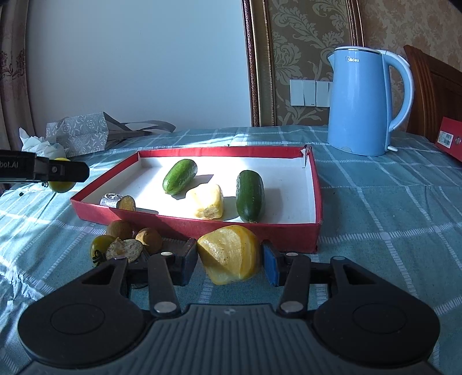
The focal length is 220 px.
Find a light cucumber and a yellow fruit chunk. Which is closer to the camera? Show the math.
Light cucumber: at (179, 176), depth ≈ 28.6 cm
Yellow fruit chunk: at (208, 201), depth ≈ 22.8 cm
Comparison: 22.8 < 28.6
Answer: yellow fruit chunk
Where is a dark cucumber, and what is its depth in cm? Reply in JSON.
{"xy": [250, 195], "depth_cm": 22.6}
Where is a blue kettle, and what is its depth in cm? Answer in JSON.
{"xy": [360, 101], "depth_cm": 35.0}
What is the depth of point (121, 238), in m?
0.199
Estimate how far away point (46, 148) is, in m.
0.441
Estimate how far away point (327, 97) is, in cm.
61.0
